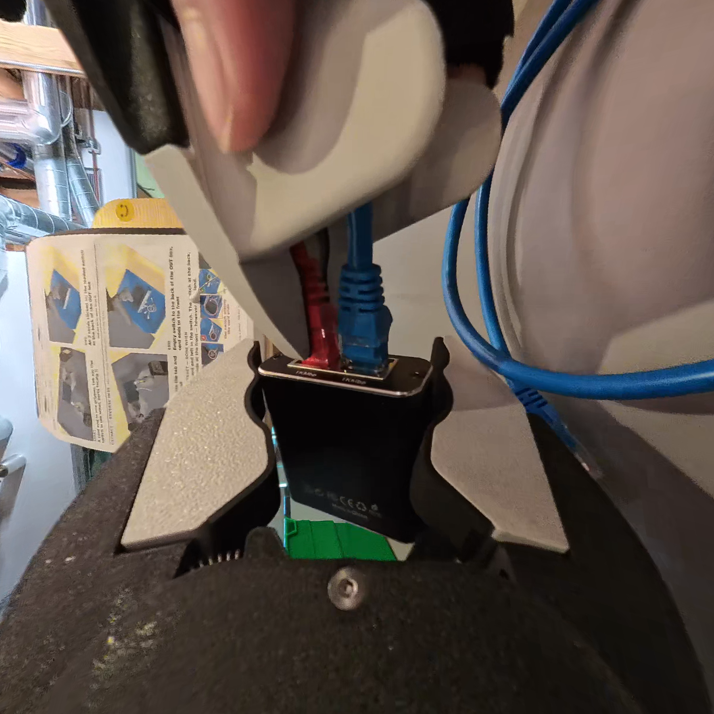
### What's the distance from my viewpoint to point <238, 534> in inches? Digits only.
2.6

### How far do you reckon the black switch located at <342, 443> is from point <334, 530> in inches? Digits only.
11.3

### Tell me whether point <632, 72> is closer to the camera than point <579, 665>. True or false?
False.

### Determine whether the black switch located at <342, 443> is positioned at a distance of less than 6.5 inches from the camera. True or false?
True.

### Camera-to-point <650, 427> range in inches? Digits only.
3.9

### Of point <93, 587> and point <334, 530>, which sits deeper in the scene?
point <334, 530>

### I want to know how far point <29, 194> is from the camera. I need it in inches. Digits only.
126.2

